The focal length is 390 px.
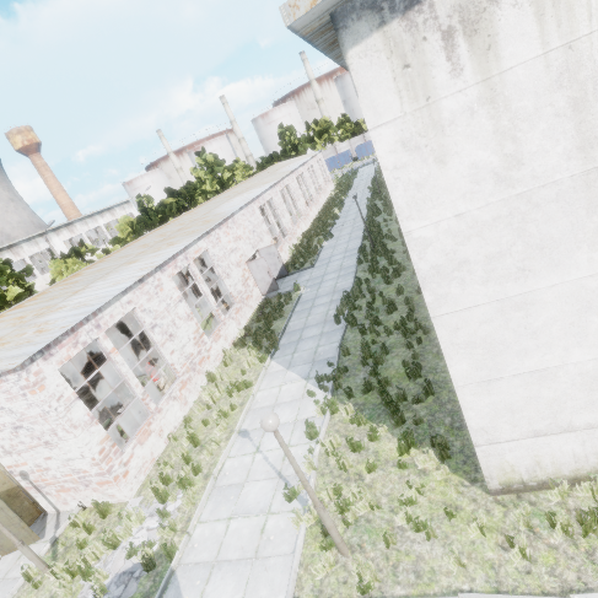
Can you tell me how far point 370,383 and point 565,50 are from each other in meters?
8.73

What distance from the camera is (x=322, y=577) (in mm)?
7095

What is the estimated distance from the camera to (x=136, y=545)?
9589mm

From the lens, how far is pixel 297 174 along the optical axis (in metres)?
38.2

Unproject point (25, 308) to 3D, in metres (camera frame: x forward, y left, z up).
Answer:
(15.33, 10.37, -0.38)

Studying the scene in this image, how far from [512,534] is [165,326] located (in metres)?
12.6

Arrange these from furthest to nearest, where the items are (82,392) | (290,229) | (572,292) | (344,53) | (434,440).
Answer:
(290,229), (82,392), (434,440), (572,292), (344,53)

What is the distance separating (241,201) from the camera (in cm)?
2587

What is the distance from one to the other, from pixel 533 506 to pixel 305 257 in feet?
71.3

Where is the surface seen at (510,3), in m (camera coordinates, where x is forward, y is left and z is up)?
(4.03, -2.19, 3.05)

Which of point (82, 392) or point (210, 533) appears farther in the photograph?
point (82, 392)

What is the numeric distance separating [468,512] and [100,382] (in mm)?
20199

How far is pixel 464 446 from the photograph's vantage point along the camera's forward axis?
826 cm

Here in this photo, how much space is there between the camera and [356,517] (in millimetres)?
7788

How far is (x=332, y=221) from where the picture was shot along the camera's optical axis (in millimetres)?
34256

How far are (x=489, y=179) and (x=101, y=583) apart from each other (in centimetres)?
1122

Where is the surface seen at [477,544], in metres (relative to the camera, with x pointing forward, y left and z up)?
(6.45, -3.01, -4.15)

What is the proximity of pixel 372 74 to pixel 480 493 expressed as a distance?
286 inches

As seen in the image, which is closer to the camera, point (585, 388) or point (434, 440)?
point (585, 388)

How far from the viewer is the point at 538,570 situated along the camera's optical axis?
5760 mm

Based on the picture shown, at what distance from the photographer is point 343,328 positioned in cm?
1519

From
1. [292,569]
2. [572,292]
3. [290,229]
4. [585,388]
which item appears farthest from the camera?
[290,229]

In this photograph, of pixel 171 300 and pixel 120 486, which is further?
pixel 171 300
